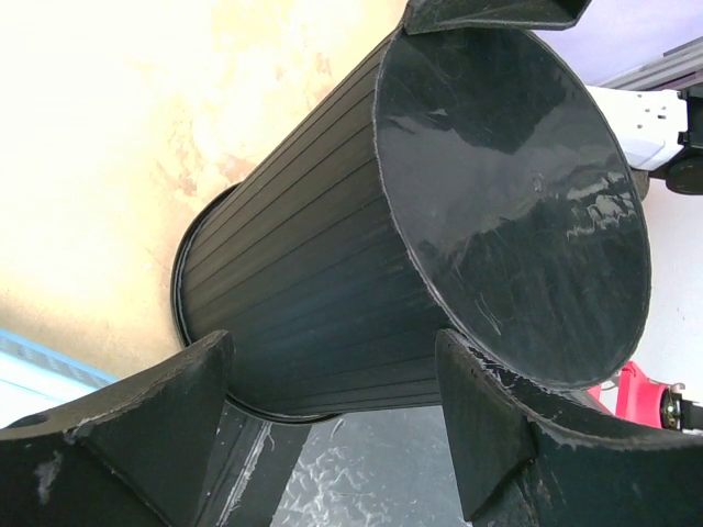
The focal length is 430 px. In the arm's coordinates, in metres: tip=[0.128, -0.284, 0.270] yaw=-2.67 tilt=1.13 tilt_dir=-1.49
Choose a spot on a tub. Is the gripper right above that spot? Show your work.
Tub: at (319, 273)
Spot straight below the gripper: (146, 338)
Offset right in the image: about 0.015 m
Offset up in the image: about 0.029 m
Image right, in the arm's axes = (cos(yaw), sin(yaw)) = (cos(-2.67), sin(-2.67)) = (-0.891, -0.454)
Image up, in the arm's axes = (-sin(yaw), cos(yaw)) = (0.454, -0.891)
Move = offset right * image right + offset up * image up = 0.015 * (-0.891, -0.454) + 0.029 * (0.454, -0.891) = (0.000, -0.033) m
New position = tip + move = (0.128, -0.284) + (0.000, -0.033) = (0.128, -0.317) m
Length of the move = sqrt(0.000^2 + (-0.033)^2) = 0.033 m
Lined up (within 0.02 m)? 0.033 >= 0.02, so no
